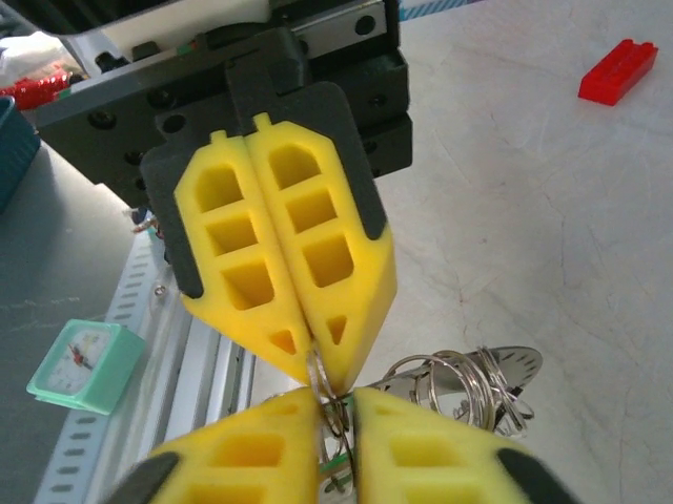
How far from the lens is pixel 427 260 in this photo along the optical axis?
12.29 inches

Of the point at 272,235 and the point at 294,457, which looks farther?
the point at 272,235

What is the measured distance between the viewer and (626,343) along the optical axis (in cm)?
24.2

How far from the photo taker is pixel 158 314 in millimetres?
350

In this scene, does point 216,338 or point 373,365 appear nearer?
point 373,365

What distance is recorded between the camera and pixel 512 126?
1.221 feet

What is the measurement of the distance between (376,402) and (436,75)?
446 millimetres

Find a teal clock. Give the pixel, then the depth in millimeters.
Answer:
[85, 363], 301 millimeters

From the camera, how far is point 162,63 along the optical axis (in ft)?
0.35

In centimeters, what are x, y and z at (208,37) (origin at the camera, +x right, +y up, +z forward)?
(-3.3, 5.8, 10.9)

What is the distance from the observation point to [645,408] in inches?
8.68

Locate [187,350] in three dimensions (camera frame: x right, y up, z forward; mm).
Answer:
(-112, -76, 322)

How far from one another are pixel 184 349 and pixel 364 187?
0.913ft

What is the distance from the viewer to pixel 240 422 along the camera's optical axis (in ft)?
0.24

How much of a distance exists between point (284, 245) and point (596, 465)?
0.22 meters

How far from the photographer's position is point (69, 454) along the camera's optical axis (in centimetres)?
29.5

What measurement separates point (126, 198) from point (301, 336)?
8.2cm

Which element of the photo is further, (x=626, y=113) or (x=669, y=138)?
(x=626, y=113)
